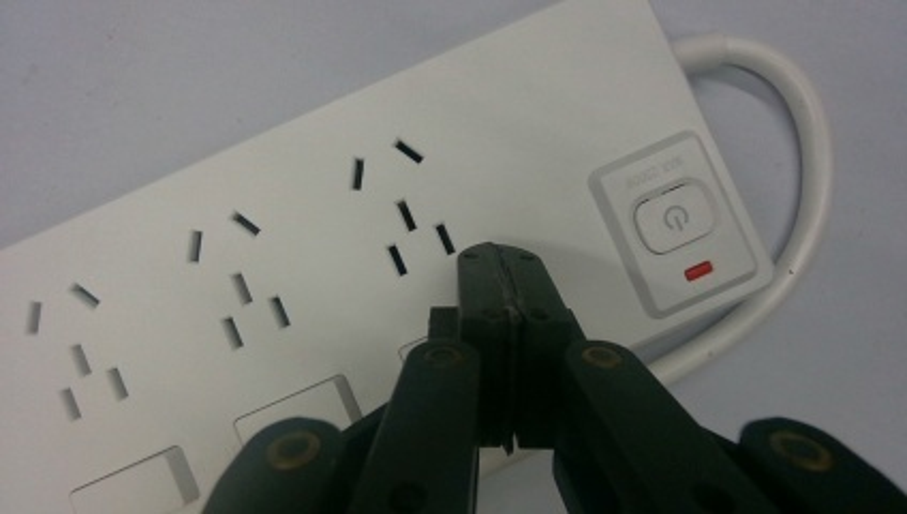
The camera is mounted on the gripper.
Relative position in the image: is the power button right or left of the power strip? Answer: right
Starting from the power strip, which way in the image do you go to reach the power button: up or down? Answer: up
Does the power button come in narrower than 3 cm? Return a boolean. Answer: true
